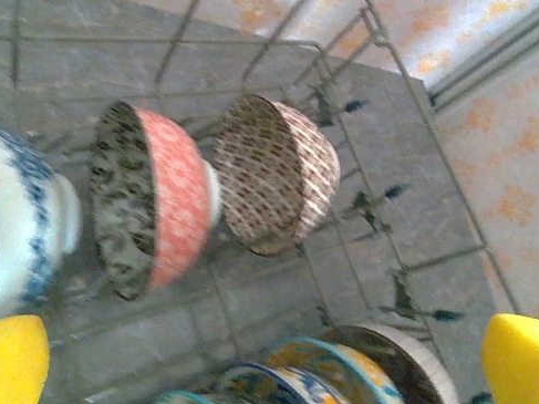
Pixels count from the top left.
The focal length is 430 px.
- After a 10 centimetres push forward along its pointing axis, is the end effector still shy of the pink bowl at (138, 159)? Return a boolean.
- True
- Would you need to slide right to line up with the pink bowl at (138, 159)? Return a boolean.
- False
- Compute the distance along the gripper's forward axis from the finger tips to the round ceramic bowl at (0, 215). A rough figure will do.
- Approximately 9 centimetres
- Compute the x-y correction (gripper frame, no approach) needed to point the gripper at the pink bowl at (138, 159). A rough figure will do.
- Left: 9 centimetres; down: 5 centimetres
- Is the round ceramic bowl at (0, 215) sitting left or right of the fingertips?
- Left
